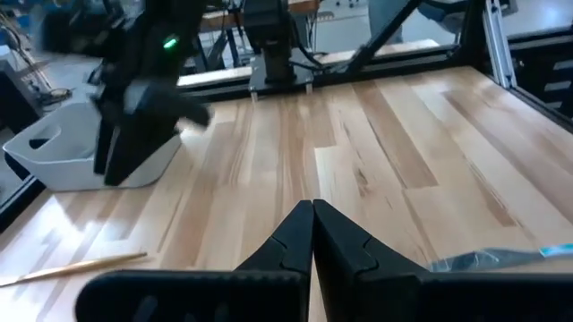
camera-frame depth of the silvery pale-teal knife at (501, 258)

Around 24.4 centimeters

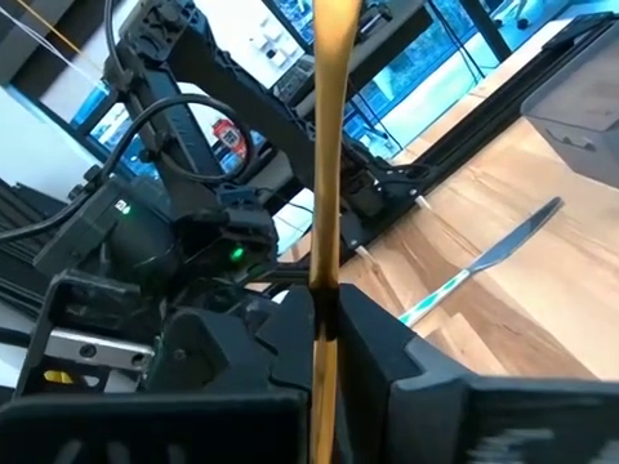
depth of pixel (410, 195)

Around 58.9 centimeters

